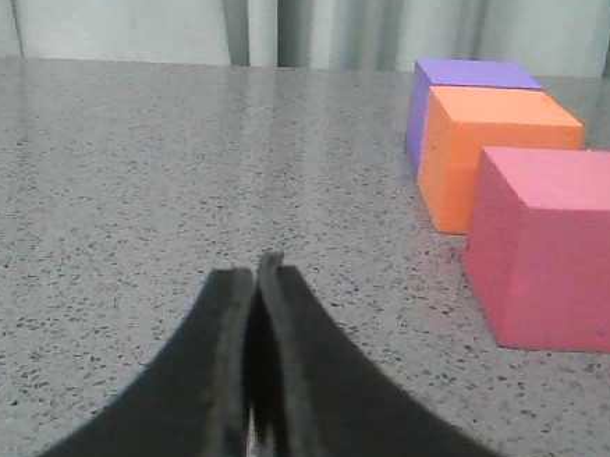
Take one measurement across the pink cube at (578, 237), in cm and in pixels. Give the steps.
Actual size ≈ 8.0 cm
Endpoints: (574, 350), (582, 151)
Size in pixels = √((582 − 574)² + (350 − 151)²) = 199 px
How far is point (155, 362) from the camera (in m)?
0.09
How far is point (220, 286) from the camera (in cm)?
11.0
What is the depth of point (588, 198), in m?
0.24
